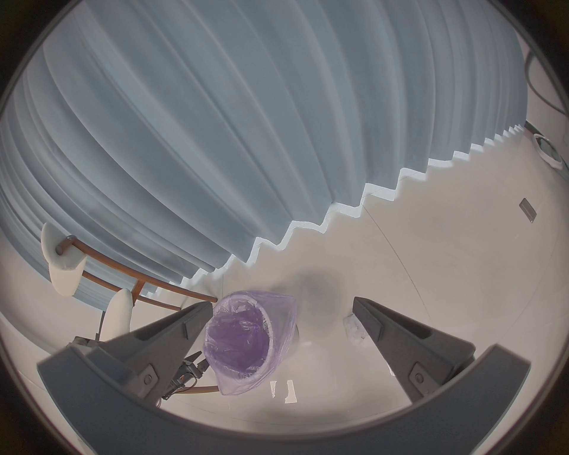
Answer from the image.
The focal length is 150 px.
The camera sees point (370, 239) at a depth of 535mm.
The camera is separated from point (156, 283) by 459mm.
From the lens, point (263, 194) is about 545mm away.
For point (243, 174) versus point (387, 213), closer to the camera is point (243, 174).
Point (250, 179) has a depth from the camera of 491mm.
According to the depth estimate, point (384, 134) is 388mm from the camera.
